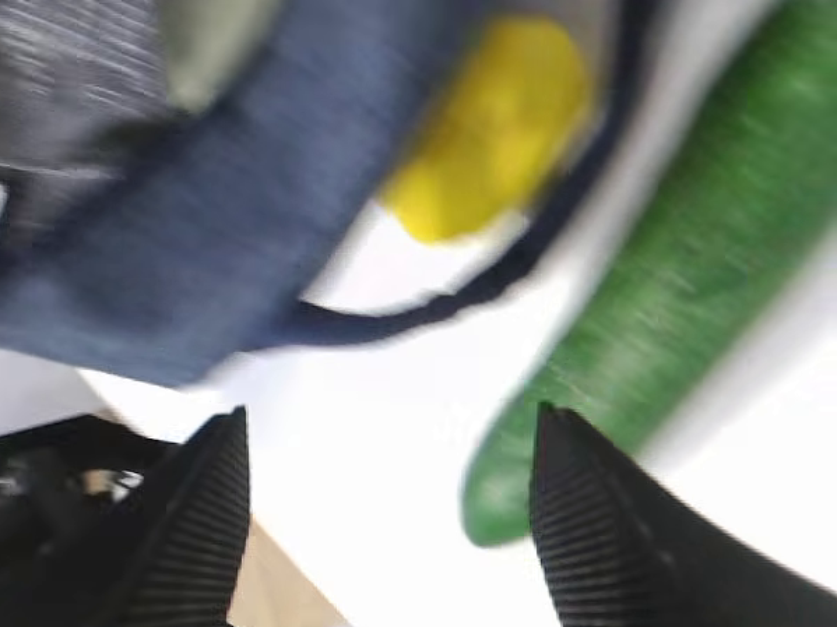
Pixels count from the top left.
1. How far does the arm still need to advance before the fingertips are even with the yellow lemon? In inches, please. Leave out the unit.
2.9
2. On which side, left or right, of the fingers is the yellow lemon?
right
